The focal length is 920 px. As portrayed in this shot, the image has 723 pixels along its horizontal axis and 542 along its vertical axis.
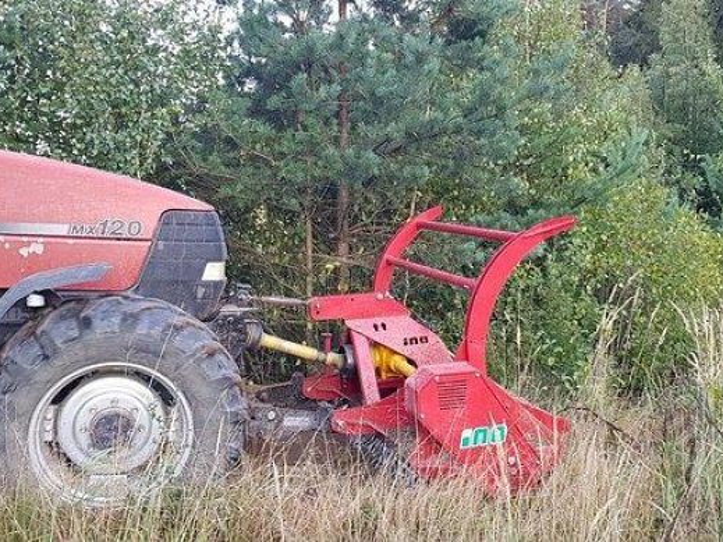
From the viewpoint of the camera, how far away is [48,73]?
5.98 meters

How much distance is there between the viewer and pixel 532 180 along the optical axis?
23.4 ft

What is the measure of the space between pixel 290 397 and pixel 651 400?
6.96ft

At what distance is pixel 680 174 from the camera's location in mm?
12996

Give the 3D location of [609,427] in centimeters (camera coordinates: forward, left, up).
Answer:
(422, -114, -72)

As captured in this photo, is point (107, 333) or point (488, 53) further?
point (488, 53)

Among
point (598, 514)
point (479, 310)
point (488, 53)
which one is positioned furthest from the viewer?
point (488, 53)

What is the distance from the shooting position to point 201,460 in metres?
3.77

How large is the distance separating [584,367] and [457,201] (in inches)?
61.0

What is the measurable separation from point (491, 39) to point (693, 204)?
627 cm

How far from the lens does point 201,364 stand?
379cm

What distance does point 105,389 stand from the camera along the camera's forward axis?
3740mm

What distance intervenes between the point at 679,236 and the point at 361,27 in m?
3.15

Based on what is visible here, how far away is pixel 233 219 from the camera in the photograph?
6.51 m

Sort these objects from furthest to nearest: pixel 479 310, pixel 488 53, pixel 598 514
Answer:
pixel 488 53
pixel 479 310
pixel 598 514

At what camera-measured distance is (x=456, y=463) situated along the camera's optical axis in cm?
387

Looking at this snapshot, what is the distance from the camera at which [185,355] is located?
3.77 m

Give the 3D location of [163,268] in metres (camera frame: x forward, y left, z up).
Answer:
(4.18, 0.89, 0.01)

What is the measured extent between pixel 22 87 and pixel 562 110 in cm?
386

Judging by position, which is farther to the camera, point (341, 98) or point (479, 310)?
point (341, 98)

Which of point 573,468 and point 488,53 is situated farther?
point 488,53

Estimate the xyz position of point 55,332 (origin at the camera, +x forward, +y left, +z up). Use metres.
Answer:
(3.63, 1.19, -0.24)

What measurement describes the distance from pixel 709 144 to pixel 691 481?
12.5 metres
